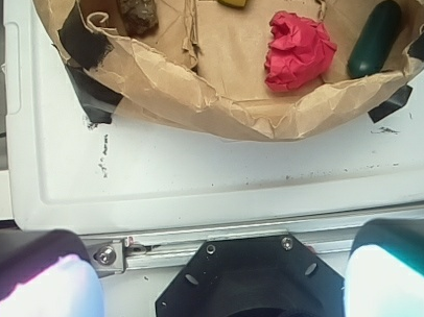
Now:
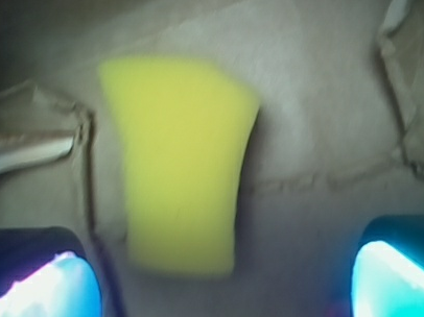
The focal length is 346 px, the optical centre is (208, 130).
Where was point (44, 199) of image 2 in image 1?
out of view
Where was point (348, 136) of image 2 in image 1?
out of view
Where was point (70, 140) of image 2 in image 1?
out of view
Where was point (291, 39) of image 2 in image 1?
out of view
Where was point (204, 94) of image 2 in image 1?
out of view
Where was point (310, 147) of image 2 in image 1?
out of view
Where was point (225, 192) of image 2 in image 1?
out of view
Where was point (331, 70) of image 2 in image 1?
out of view
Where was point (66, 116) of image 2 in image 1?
out of view
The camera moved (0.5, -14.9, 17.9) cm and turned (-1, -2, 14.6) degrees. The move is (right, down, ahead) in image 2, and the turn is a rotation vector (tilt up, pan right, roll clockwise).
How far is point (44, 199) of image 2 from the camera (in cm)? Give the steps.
Match in image 1: out of view, so can't triangulate
Depth by eye ~ 11.4 cm
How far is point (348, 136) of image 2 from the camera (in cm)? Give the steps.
Match in image 1: out of view, so can't triangulate
Depth by eye ~ 10.8 cm
